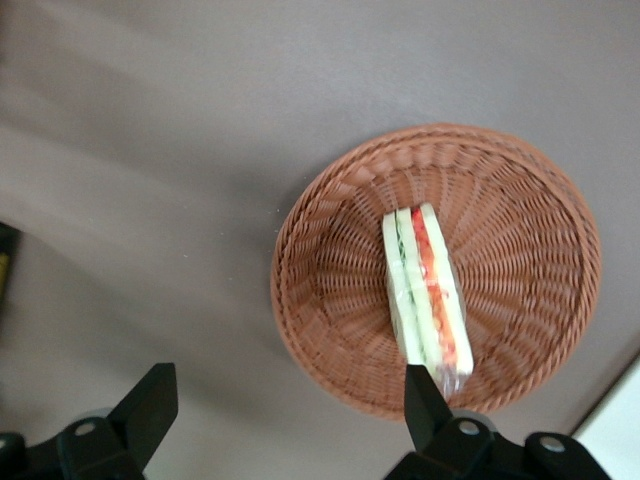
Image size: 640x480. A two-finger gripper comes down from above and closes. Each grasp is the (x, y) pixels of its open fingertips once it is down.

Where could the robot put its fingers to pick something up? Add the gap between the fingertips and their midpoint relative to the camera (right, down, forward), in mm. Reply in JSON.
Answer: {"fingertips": [[378, 323], [482, 303]], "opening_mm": 84, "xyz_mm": [87, 56, 314]}

